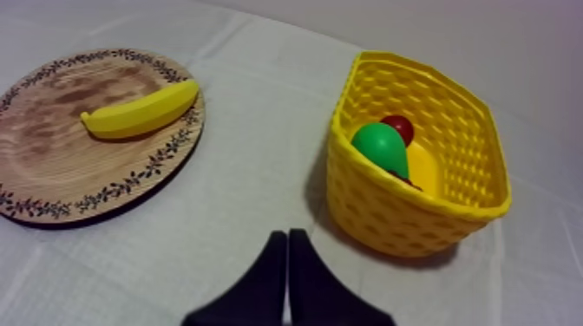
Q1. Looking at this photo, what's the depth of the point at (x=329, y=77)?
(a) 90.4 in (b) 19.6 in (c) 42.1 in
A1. b

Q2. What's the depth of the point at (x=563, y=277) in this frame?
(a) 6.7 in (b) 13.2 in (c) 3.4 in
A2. b

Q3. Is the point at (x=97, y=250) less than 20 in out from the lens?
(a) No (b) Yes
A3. b

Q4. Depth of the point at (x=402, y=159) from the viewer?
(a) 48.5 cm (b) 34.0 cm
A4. b

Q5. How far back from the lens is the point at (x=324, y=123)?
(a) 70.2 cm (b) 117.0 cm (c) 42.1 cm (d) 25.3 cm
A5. c

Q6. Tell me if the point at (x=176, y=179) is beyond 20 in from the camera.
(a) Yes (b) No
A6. b

